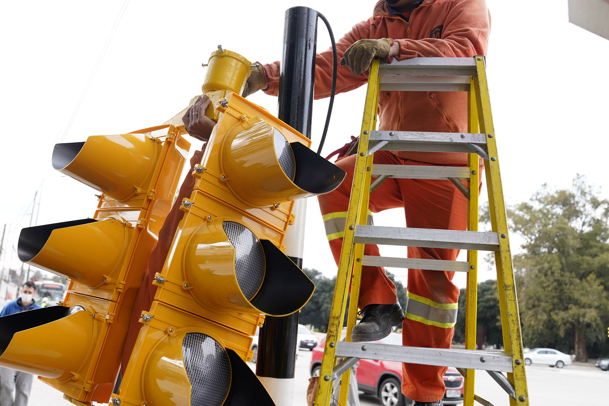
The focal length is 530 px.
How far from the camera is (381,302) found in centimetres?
306

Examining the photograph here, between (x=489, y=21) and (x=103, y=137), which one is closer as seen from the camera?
(x=103, y=137)

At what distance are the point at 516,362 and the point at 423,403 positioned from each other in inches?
39.9

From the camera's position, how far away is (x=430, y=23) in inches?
121

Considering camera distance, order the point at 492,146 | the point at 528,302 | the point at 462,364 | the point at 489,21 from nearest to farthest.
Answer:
the point at 462,364, the point at 492,146, the point at 489,21, the point at 528,302

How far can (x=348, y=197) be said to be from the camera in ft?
10.5

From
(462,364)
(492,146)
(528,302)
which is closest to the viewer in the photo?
(462,364)

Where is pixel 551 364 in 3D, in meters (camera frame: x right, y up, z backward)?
(19.30, -12.67, -43.42)

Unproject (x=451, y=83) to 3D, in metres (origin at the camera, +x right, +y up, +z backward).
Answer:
(0.74, 0.60, -2.73)

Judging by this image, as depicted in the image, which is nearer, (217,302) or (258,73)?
(217,302)

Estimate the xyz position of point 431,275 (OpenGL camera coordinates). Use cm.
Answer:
(70, -40, -299)

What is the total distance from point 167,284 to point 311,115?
4.89ft

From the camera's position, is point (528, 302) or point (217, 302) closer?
point (217, 302)

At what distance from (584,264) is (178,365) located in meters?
49.8

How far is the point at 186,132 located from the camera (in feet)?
8.63

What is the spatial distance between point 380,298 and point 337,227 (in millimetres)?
474

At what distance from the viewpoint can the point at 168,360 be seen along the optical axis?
6.10ft

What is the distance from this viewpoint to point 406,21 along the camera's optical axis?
3197 millimetres

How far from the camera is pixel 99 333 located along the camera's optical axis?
2280 mm

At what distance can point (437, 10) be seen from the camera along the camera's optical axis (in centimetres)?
308

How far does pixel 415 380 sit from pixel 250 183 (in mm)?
1472

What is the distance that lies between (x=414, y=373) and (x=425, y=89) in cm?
149

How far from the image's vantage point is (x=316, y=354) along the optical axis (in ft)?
43.9
